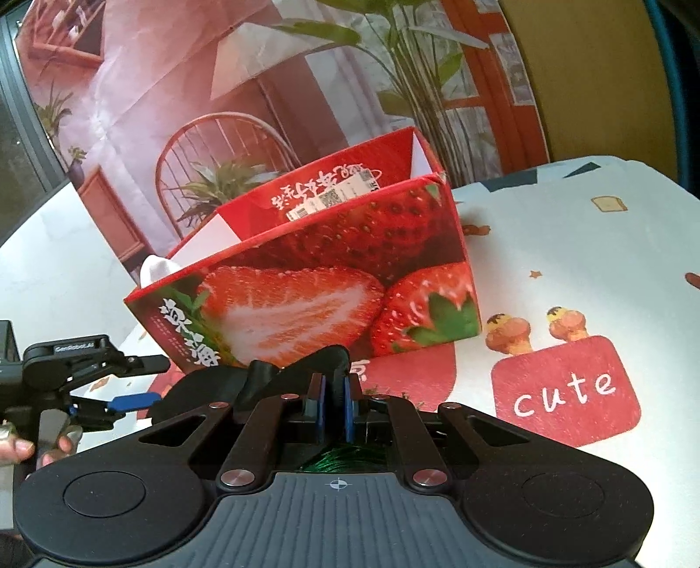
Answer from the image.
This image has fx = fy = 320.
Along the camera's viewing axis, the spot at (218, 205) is 75.1 cm out.
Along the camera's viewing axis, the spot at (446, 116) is 51.7 cm out.
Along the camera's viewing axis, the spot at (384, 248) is 20.0 cm out.
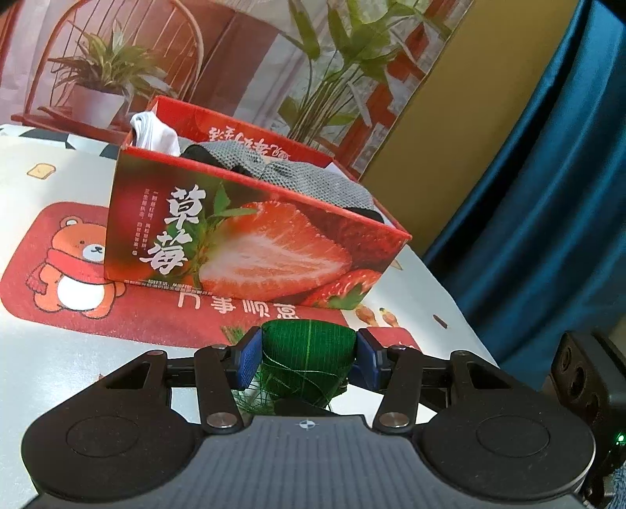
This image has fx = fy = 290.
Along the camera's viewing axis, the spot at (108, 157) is 36.7 cm out.
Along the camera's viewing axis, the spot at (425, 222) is 78.5 cm out.
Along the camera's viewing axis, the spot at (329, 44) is 52.3 cm out.
